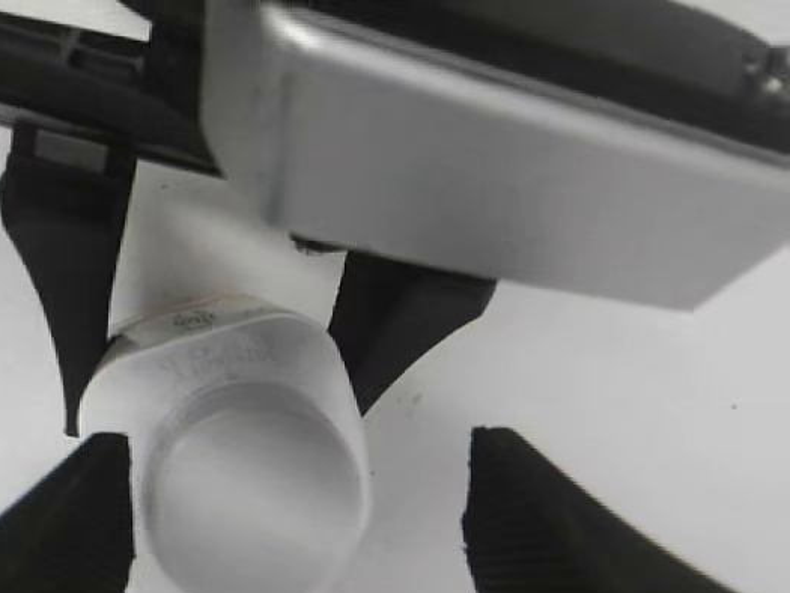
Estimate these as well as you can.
Range to the cap at (255, 498) (cm)? Return JSON. Answer: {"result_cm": 12.9}
Give the two-axis move, ignoring depth, that centers the gripper on the bottle at (212, 361). (in cm) Return JSON. Positive means right and up. Answer: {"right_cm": -1.8, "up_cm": 0.6}
Sideways adjustment for the cap at (255, 498) (cm)? Return JSON. Use signs: + is right. Answer: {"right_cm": -0.9}
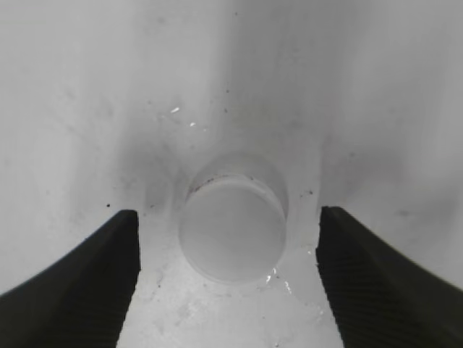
Range to the white cap at (231, 228) (cm)? Return JSON. Answer: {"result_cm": 13.6}
Sideways adjustment for the white cap at (231, 228) (cm)? Return JSON. Positive means right. Answer: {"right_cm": 0.1}
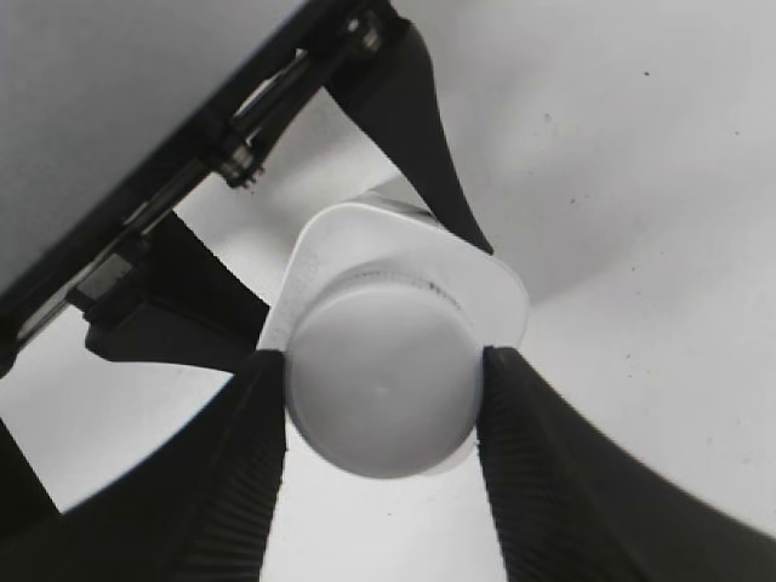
Range to the cap at (381, 387) (cm)? Return JSON. Answer: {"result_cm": 11.5}
